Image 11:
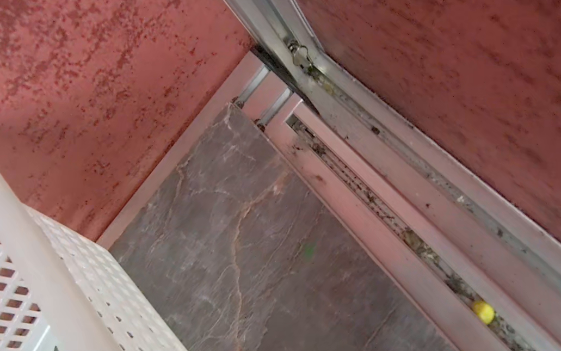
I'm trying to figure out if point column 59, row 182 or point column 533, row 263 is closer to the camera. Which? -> Point column 533, row 263
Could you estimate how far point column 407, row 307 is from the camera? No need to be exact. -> 0.17 m
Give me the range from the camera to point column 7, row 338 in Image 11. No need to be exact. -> 0.26 m
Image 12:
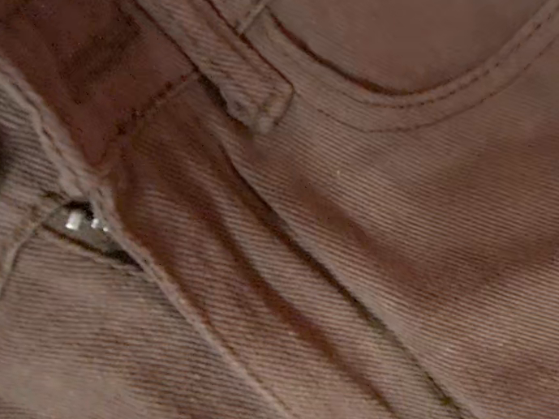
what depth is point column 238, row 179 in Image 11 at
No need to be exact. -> 0.25 m
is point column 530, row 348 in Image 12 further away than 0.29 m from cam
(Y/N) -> N
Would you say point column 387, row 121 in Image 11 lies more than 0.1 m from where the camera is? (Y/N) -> Y
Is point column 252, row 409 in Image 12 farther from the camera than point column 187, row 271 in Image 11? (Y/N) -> N
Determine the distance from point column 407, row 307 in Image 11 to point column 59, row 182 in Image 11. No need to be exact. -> 0.24 m
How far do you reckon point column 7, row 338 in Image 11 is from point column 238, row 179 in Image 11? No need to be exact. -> 0.19 m
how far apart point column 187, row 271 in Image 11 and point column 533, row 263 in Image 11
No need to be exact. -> 0.21 m
